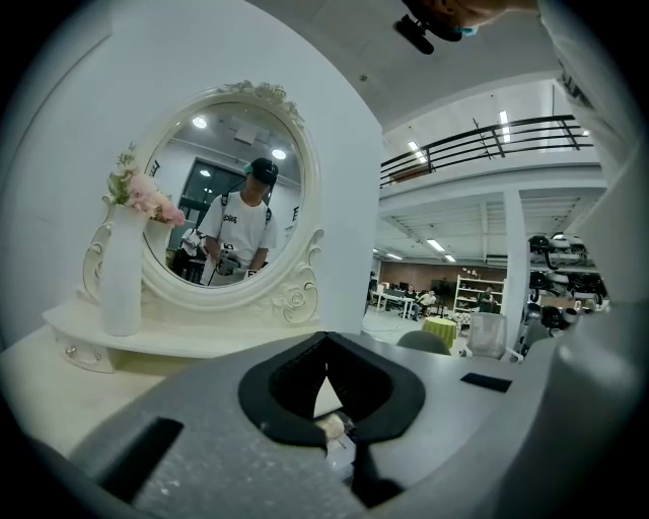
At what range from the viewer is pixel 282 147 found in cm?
42.7

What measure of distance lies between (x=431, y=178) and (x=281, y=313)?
9.292 ft

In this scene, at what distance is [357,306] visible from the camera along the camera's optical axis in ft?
2.164

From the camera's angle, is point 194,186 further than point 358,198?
No

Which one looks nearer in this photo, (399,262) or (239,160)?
(239,160)

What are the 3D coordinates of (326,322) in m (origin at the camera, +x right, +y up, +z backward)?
(0.004, -0.238, -0.534)

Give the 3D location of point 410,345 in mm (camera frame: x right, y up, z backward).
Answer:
(438, -450, -665)

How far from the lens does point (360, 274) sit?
662mm

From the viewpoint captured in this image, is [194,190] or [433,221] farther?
[433,221]

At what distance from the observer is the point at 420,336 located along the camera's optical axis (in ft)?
2.284

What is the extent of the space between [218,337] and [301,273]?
10.87 inches

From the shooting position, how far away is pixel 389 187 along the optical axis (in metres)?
2.732

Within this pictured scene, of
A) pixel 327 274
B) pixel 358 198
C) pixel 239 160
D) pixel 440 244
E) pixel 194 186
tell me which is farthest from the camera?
pixel 440 244

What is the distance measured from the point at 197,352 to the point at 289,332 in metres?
0.253

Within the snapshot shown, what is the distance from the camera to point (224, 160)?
348mm

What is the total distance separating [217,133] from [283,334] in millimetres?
623

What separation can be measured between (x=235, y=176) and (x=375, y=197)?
2.066 feet

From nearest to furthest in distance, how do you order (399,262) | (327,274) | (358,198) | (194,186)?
(194,186), (327,274), (358,198), (399,262)

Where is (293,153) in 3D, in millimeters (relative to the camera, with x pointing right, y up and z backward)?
(-104, 347, -445)

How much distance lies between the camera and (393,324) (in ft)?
12.266

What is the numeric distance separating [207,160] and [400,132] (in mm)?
4840

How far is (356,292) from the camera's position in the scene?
0.649 metres

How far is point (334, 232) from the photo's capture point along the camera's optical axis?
21.47 inches
